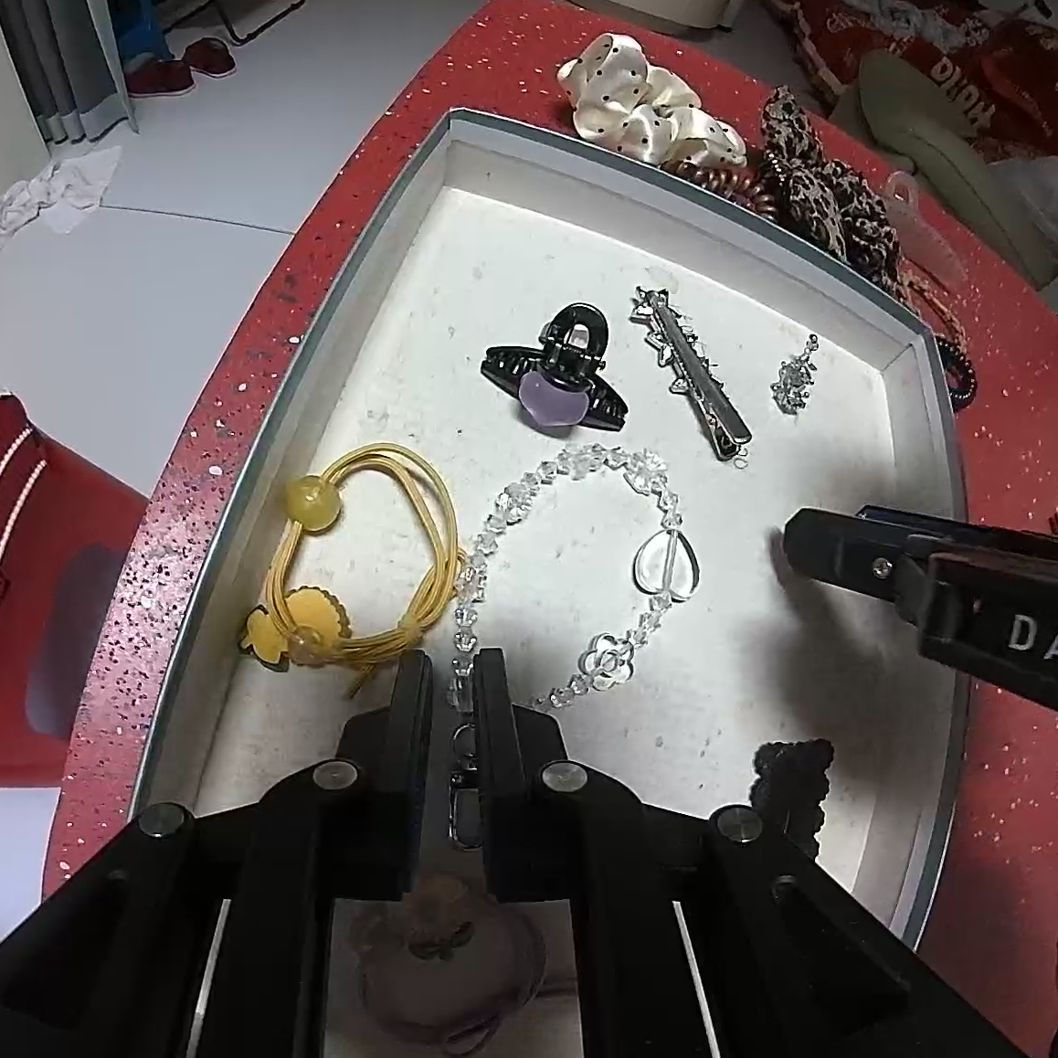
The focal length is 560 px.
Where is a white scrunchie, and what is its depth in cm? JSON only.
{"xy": [639, 110], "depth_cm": 18.2}
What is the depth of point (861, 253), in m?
0.186
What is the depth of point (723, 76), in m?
0.276
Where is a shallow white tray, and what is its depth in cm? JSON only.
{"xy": [506, 221], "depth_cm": 18.1}
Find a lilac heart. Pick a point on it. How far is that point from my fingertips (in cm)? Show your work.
Where the fingertips would meet: pixel (454, 668), depth ~ 13.1 cm
Lilac heart: pixel (552, 407), depth ~ 14.3 cm
Forward = object depth - fingertip depth = 14.3 - 13.1 = 1.2 cm
Right of the fingertips ~ 2.5 cm
Down from the fingertips ~ -6.5 cm
Straight-line distance = sqrt(forward**2 + right**2 + down**2) = sqrt(1.2**2 + 2.5**2 + (-6.5)**2) = 7.1 cm
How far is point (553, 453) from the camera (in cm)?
15.2
